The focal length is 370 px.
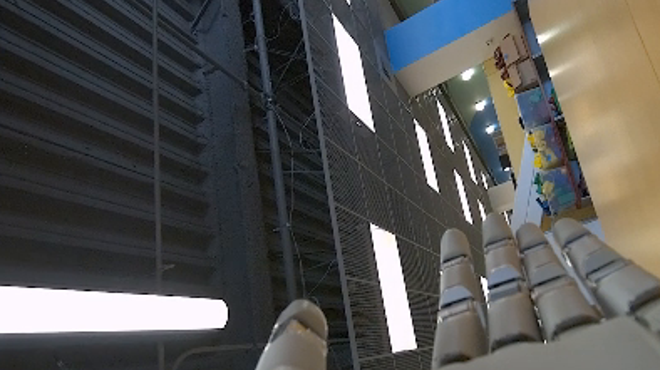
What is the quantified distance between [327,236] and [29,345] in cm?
212.2

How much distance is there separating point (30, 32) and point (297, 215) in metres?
1.832

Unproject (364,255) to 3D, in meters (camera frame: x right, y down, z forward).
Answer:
(0.299, 0.546, 3.085)

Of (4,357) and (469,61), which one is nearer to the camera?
(4,357)

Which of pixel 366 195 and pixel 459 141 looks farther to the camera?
pixel 459 141

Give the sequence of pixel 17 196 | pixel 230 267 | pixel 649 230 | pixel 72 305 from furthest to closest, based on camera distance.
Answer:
pixel 230 267
pixel 17 196
pixel 72 305
pixel 649 230

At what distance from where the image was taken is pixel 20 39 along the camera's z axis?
247.9 centimetres

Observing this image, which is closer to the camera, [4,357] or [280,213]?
[4,357]

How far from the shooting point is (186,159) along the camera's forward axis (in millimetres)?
3096

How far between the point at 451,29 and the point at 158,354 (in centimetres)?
424.9

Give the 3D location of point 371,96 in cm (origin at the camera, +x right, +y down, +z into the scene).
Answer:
(46.0, -82.6, 400.3)

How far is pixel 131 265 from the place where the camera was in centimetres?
225.9

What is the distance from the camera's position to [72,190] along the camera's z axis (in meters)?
2.290

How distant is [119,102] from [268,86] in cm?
120.8

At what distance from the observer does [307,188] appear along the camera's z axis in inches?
140.64

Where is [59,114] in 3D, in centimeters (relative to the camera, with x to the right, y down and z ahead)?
(-137.8, -30.7, 239.1)

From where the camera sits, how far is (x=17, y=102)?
2.282 metres

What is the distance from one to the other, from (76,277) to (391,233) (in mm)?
2282

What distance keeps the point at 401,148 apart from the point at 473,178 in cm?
119.6

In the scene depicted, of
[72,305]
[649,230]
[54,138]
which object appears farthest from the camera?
[54,138]

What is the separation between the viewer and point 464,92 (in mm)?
4833

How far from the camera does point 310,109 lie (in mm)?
3999

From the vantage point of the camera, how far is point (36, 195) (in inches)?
83.74
